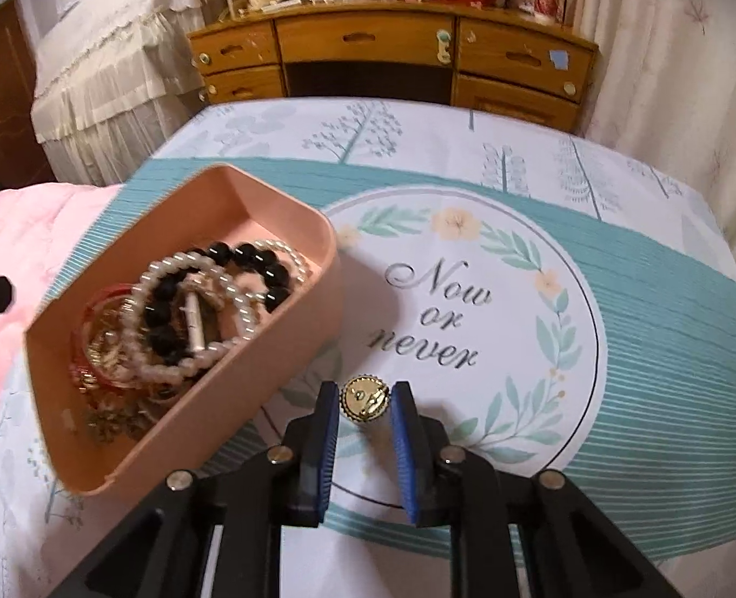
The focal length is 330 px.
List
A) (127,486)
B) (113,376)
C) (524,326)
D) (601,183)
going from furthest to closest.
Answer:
(601,183)
(524,326)
(113,376)
(127,486)

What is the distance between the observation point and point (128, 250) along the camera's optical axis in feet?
0.53

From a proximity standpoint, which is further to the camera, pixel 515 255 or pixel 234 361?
pixel 515 255

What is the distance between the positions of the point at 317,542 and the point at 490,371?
11.0 cm

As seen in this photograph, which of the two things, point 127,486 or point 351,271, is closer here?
point 127,486

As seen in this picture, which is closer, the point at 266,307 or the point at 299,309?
the point at 299,309

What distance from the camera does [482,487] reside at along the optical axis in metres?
0.06

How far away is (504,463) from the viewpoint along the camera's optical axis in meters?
0.12

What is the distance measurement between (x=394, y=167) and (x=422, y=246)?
0.08m

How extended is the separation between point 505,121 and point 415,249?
0.21m

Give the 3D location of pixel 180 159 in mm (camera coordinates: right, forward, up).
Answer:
(-193, 280, 145)

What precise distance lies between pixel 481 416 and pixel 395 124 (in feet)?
0.85

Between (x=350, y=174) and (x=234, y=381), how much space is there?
6.94 inches

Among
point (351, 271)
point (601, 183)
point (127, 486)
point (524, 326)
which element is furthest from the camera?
point (601, 183)

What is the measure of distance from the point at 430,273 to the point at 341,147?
0.488 feet

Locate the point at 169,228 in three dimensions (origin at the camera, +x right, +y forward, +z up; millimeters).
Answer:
(-125, 178, 45)

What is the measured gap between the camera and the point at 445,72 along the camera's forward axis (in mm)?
675

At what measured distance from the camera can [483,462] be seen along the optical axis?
71 millimetres

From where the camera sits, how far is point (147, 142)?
1.00 meters

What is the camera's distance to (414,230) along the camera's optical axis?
0.20 m

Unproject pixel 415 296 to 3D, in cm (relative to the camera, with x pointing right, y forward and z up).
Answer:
(2.5, 17.2, 0.1)

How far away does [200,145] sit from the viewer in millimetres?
292

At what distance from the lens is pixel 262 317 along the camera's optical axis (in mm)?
168
